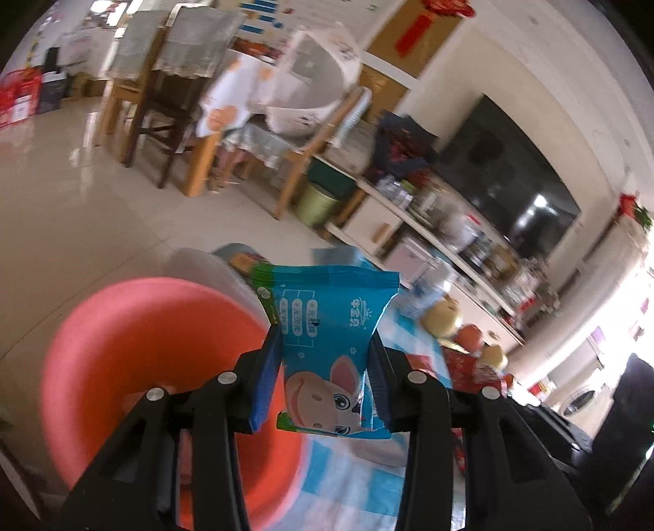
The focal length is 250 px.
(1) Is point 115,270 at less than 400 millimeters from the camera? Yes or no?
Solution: No
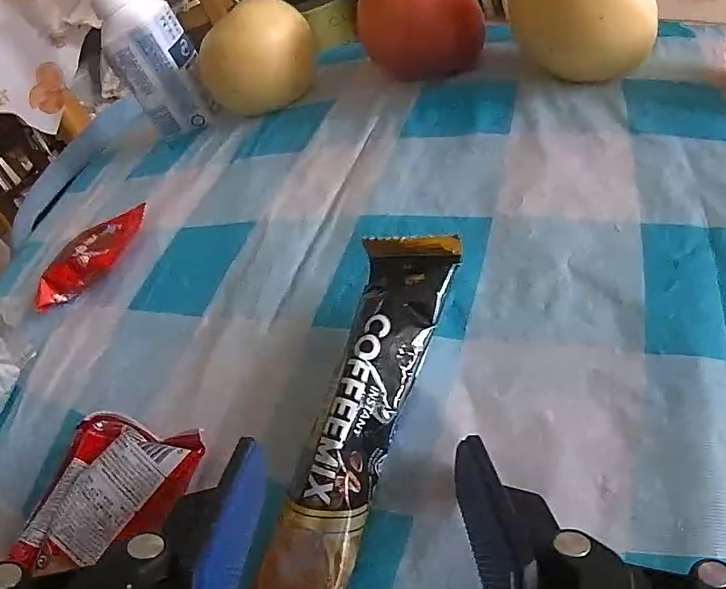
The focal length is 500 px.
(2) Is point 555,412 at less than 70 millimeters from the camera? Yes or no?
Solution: No
